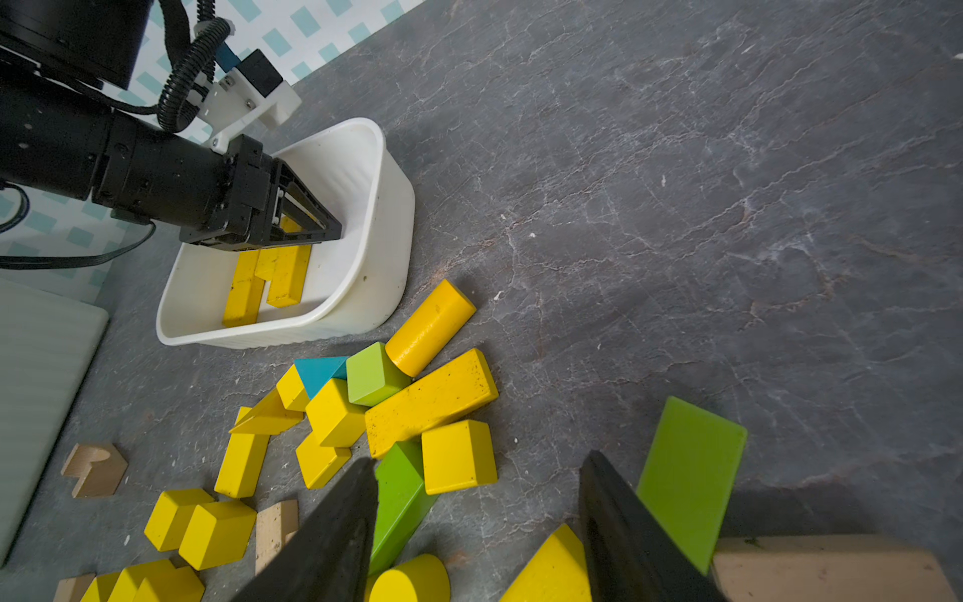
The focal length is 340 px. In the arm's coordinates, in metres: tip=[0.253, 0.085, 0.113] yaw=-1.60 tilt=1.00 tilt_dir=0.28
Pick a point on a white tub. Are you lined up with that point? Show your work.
White tub: at (387, 219)
Going straight down, the gripper lands at: (560, 479)
Gap right in the picture: about -0.096 m
Gap up in the picture: about 0.154 m
Picture right, in the arm's axes = (cos(yaw), sin(yaw)) = (cos(-1.60), sin(-1.60)) = (-0.029, -1.000)
Picture up, in the arm's axes = (-sin(yaw), cos(yaw)) = (1.000, -0.029)
Move = gap right * picture right + gap up * picture up = -0.096 * (-0.029, -1.000) + 0.154 * (1.000, -0.029) = (0.157, 0.092) m
Target = tip + move = (0.253, 0.085) + (0.157, 0.092) = (0.410, 0.177) m
Distance to move = sqrt(0.157^2 + 0.092^2) = 0.182 m
Lined up (within 0.02 m)? 0.182 >= 0.02, so no
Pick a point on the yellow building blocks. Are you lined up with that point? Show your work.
Yellow building blocks: at (430, 401)
Going straight down, the gripper lands at: (560, 479)
Gap right in the picture: about -0.074 m
Gap up in the picture: about 0.040 m
Picture right, in the arm's axes = (cos(yaw), sin(yaw)) = (cos(-1.60), sin(-1.60)) = (-0.029, -1.000)
Picture up, in the arm's axes = (-sin(yaw), cos(yaw)) = (1.000, -0.029)
Move = gap right * picture right + gap up * picture up = -0.074 * (-0.029, -1.000) + 0.040 * (1.000, -0.029) = (0.042, 0.073) m
Target = tip + move = (0.253, 0.085) + (0.042, 0.073) = (0.295, 0.158) m
Distance to move = sqrt(0.042^2 + 0.073^2) = 0.084 m
Lined up (within 0.02 m)? 0.084 >= 0.02, so no
